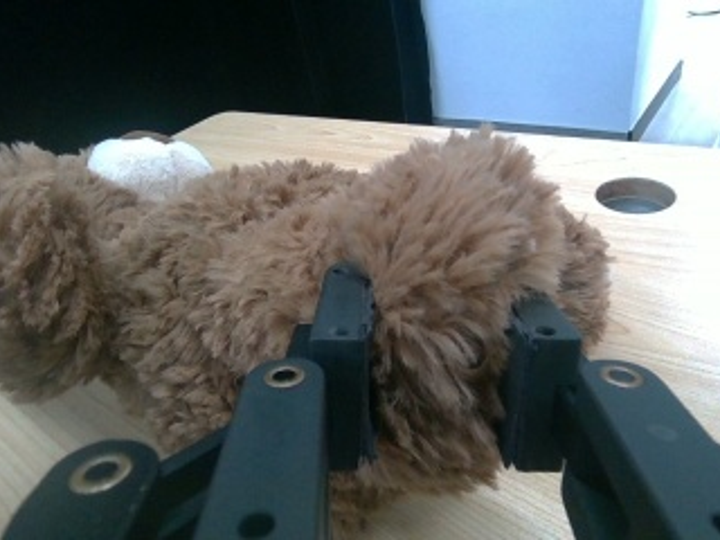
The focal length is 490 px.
point-to-point distance point (667, 23)–point (149, 37) (m) = 1.673
farther one between point (149, 37) and point (667, 23) = point (667, 23)
point (462, 345) observed depth (m) = 0.083
camera depth of point (606, 127) (m) = 1.632
lens-to-point (408, 412) distance (m) = 0.085
camera depth of point (307, 97) (m) = 1.588
viewer distance to point (714, 313) (m) = 0.232
